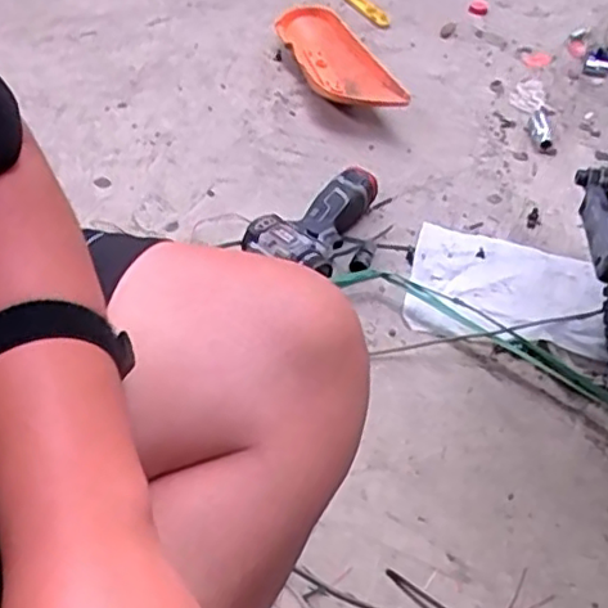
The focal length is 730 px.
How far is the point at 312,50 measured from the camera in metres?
1.079

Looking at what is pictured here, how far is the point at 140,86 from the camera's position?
1058mm

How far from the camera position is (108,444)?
307 millimetres

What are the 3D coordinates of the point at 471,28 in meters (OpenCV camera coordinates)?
(0.261, -0.430, 1.142)

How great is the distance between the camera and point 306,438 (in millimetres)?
394

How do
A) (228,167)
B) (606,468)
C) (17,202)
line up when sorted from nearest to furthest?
1. (17,202)
2. (606,468)
3. (228,167)

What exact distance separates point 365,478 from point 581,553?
19.5 centimetres

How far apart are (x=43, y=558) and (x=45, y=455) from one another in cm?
4.1

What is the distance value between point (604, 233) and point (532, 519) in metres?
0.274

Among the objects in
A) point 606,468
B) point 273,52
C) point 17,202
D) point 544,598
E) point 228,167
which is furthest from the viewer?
point 273,52

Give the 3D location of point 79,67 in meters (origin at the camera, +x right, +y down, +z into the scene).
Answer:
(-0.333, -0.350, 1.073)

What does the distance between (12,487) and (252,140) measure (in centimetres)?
76.7

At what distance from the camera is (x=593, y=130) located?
1028 mm

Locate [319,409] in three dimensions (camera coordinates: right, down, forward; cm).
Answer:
(0.8, 5.7, 39.5)

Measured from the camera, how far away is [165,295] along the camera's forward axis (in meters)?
0.408

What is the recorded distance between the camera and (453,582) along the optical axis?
0.611 meters

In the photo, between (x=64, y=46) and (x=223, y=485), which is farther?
(x=64, y=46)

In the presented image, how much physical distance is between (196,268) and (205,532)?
14.9 cm

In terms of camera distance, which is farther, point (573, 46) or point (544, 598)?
point (573, 46)

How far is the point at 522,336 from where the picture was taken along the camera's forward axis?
0.763m

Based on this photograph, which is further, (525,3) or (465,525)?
(525,3)

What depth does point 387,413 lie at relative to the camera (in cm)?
71.0

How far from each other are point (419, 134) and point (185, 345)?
2.308 ft
